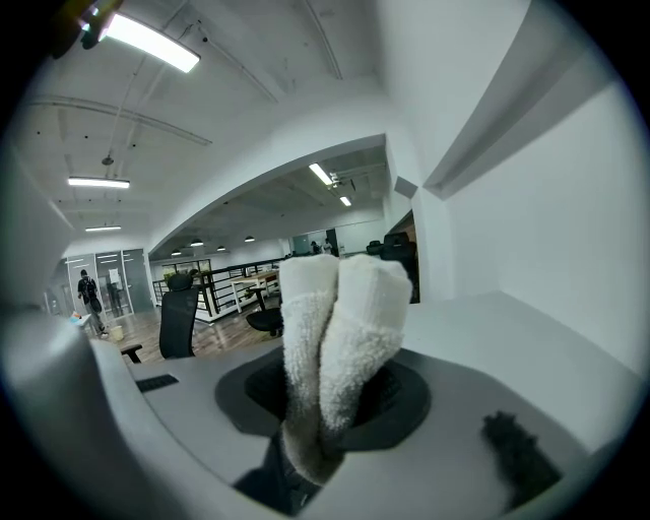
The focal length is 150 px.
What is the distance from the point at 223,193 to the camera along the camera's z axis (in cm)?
198.9

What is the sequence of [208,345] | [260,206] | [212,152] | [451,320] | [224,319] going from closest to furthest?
1. [451,320]
2. [208,345]
3. [212,152]
4. [224,319]
5. [260,206]

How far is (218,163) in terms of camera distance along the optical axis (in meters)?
2.02

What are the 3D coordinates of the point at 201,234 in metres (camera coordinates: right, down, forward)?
(-5.289, -1.133, 5.346)

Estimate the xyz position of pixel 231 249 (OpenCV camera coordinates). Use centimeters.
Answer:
(-371.5, -44.9, 534.6)

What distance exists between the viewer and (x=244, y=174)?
72.09 inches

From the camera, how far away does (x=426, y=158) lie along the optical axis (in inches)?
34.35

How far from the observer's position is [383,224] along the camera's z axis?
5161 mm

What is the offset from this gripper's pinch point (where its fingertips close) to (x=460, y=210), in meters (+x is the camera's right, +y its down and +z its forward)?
(0.922, -0.398, 0.720)

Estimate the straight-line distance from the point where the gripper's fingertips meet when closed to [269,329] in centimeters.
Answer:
145.4

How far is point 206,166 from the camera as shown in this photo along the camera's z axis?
213.6cm

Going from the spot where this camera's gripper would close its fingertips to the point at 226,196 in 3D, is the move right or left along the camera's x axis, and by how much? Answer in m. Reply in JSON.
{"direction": "left", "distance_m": 1.570}

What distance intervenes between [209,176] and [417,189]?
10.369 ft

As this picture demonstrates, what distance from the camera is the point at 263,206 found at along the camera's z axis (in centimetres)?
538.4

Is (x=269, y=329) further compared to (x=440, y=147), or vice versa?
(x=269, y=329)

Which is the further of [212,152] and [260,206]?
[260,206]

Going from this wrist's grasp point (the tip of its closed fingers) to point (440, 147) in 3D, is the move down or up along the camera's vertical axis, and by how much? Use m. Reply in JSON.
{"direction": "up", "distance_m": 0.693}

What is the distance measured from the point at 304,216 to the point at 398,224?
3.43 metres

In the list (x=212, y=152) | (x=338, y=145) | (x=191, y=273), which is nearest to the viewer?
(x=191, y=273)

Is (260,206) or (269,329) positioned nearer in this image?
(269,329)

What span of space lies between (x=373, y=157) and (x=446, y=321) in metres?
3.94

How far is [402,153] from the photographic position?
1.13 m

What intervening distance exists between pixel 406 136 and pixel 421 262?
1.22 m

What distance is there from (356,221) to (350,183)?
1.57m

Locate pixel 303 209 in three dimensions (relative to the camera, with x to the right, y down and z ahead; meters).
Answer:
(-0.876, -1.873, 5.393)

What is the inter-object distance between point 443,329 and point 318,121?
2.18 meters

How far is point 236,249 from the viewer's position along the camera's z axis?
209.69 inches
